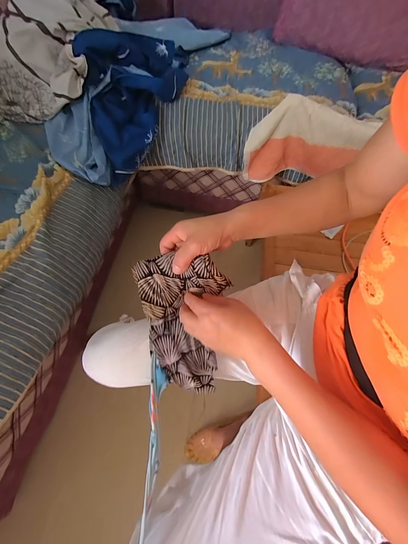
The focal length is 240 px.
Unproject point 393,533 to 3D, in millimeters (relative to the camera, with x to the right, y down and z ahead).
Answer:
(158, 219, 202)

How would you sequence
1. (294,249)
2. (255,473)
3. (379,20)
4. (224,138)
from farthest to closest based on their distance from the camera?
(379,20) → (224,138) → (294,249) → (255,473)

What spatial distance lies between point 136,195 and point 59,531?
151.1 cm

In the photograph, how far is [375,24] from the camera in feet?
2.811

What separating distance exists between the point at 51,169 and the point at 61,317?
1.214ft

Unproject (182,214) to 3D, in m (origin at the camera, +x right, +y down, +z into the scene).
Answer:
(-0.101, -0.256, 1.096)

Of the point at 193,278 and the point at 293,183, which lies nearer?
the point at 193,278

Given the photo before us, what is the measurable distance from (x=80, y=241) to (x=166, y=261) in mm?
333

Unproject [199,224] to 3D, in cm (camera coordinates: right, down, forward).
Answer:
(-0.8, -6.4, 33.2)

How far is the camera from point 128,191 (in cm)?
93.4

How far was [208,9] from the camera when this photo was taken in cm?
104.5

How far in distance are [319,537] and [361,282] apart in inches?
11.95

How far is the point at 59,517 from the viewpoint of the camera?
106.0 cm

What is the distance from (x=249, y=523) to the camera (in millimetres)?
290

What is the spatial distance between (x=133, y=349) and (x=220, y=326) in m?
0.146

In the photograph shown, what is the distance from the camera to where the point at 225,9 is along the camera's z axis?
1034mm

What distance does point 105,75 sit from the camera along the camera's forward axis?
69.4cm

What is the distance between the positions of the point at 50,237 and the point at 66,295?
0.132 metres

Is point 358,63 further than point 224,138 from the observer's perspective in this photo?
Yes

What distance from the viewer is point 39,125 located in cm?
67.2

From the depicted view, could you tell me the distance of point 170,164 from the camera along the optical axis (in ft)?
2.546

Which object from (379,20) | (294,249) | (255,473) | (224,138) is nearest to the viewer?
(255,473)
